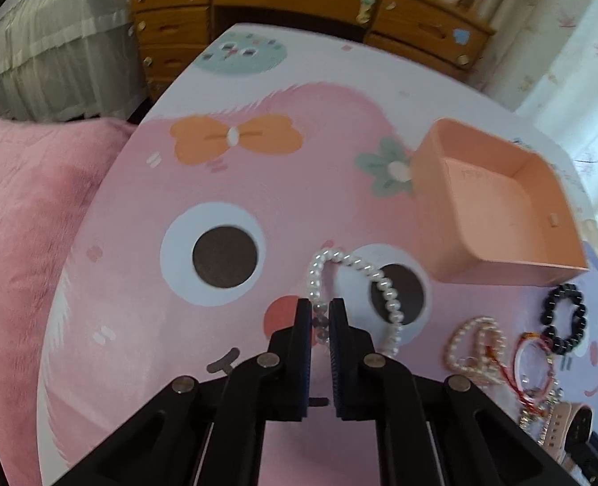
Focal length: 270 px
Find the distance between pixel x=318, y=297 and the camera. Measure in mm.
around 158 millimeters
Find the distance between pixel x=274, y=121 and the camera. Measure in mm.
around 216 millimeters
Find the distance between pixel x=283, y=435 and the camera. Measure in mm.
around 124 millimeters
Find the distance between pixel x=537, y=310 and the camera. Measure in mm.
around 173 millimeters
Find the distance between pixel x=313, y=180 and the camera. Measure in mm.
around 194 millimeters
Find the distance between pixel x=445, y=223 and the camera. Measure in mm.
around 155 millimeters
